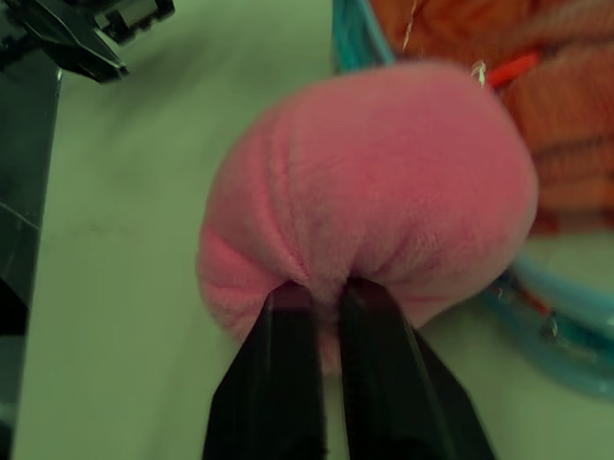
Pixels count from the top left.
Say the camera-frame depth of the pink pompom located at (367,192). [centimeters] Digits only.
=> 8.6
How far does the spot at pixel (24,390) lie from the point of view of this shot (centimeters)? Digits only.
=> 18.2
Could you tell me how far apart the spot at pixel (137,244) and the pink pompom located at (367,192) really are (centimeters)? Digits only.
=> 15.9
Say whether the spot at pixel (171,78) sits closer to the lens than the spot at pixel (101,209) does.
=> no
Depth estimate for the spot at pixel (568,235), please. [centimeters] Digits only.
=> 15.1
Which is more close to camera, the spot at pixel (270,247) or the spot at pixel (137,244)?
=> spot at pixel (270,247)
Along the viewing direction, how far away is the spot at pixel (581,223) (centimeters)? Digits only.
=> 15.1
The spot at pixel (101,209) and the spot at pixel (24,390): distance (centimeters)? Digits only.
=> 9.6
